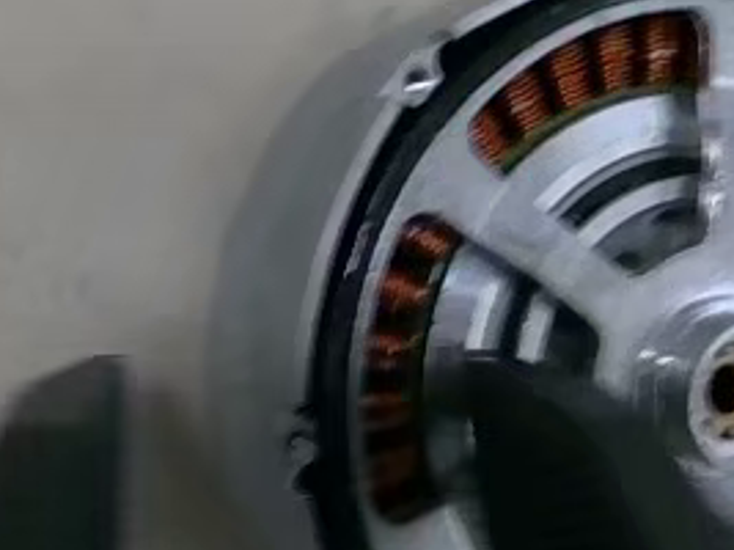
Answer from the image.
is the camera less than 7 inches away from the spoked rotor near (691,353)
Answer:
yes
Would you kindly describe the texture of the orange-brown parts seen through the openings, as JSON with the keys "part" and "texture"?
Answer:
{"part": "orange-brown coils", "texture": "ridged, like tightly wound wire"}
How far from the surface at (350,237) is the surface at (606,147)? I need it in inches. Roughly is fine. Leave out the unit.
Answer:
1
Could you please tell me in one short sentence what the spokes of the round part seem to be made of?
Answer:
They seem to be made of a silvery metal.
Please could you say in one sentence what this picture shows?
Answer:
It shows a close view of a round, silvery motor-like part with spokes and wire coils on a pale surface, with two dark gripper fingers at the bottom edge.
